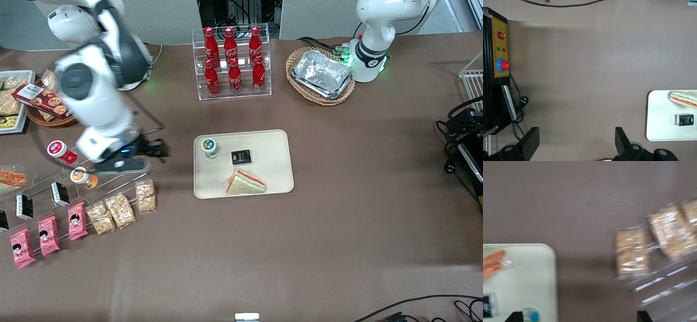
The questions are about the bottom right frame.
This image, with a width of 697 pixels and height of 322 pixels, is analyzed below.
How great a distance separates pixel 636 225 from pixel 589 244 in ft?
0.40

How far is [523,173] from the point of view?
46.1 cm

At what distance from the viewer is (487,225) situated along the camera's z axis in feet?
1.55

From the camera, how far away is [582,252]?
46.8 centimetres

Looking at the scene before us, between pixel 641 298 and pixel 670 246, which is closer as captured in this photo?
pixel 670 246

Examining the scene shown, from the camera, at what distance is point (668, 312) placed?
0.47 m

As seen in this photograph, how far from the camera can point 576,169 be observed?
455 millimetres

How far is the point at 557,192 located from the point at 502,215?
5.64 inches

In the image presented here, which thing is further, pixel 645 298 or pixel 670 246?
pixel 645 298

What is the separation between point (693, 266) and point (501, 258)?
46.3cm

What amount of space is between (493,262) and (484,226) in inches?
3.88

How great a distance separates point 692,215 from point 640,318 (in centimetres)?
37.0

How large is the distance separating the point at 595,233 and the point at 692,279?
0.26 metres

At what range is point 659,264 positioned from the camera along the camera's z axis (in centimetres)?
46.1

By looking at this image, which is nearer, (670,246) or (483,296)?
(670,246)

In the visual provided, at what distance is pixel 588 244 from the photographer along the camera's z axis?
1.530 ft

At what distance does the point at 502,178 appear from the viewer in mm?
463

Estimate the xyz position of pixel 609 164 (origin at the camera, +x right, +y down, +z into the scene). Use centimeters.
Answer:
(4.5, -17.9, 45.1)

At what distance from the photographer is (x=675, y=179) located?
44.7cm

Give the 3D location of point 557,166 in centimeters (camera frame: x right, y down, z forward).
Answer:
(-7.5, -17.5, 45.6)

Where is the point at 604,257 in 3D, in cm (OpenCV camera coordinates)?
(3.5, 3.8, 46.6)
